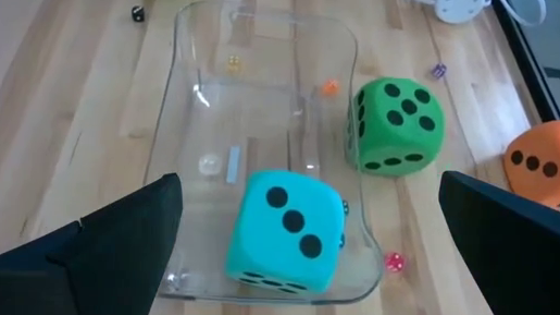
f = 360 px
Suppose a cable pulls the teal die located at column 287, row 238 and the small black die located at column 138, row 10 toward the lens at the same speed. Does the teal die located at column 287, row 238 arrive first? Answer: Yes
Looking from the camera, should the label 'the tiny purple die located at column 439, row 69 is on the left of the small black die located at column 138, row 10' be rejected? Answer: Yes
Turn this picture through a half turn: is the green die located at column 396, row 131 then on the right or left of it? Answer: Left
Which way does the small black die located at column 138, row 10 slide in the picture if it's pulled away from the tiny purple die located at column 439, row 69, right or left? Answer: Left
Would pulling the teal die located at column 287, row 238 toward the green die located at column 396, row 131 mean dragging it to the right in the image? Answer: Yes
